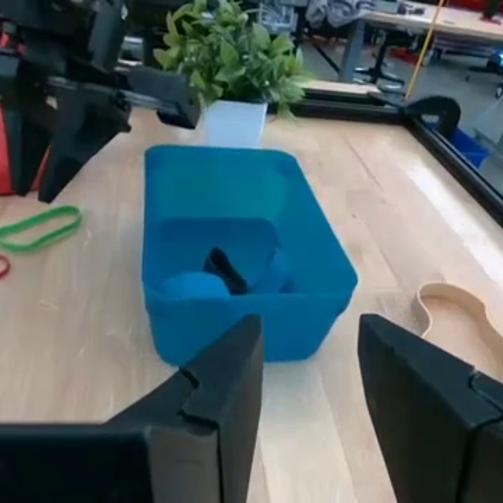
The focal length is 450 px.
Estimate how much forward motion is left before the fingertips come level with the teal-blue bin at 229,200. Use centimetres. 30.7 cm.
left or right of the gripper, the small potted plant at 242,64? Left.
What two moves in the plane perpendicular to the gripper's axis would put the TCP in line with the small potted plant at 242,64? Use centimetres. Left 3.4 cm / up 7.5 cm.
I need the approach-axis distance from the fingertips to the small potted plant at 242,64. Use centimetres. 37.8 cm.
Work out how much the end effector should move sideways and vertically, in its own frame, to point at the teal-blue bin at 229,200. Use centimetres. Left 4.4 cm / down 4.2 cm.
